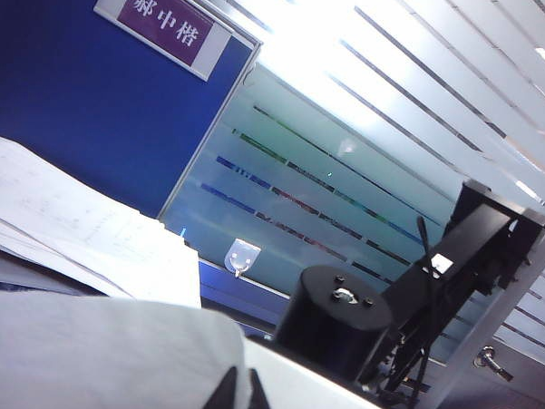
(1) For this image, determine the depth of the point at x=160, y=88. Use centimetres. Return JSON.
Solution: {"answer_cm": 64.1}
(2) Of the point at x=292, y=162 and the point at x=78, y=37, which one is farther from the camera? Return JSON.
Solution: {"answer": "point at x=292, y=162"}
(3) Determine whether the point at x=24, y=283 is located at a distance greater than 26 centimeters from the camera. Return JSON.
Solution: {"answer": true}
